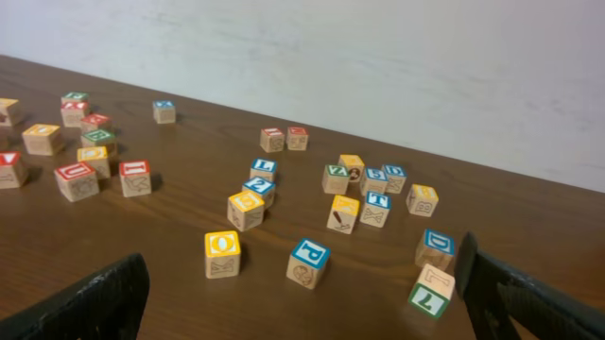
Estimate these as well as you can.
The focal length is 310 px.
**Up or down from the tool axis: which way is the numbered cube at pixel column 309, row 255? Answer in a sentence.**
For pointing at the numbered cube at pixel column 309, row 255, the required vertical shift in the gripper frame is down.

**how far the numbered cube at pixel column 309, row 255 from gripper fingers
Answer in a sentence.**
The gap between the jaw tips and the numbered cube at pixel column 309, row 255 is about 19.3 cm.

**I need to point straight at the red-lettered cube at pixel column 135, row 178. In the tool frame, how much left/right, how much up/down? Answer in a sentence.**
The alignment correction needed for the red-lettered cube at pixel column 135, row 178 in gripper coordinates is 18.8 cm left and 8.3 cm down.

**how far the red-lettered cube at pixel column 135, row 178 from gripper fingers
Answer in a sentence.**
The gap between the jaw tips and the red-lettered cube at pixel column 135, row 178 is about 31.5 cm.

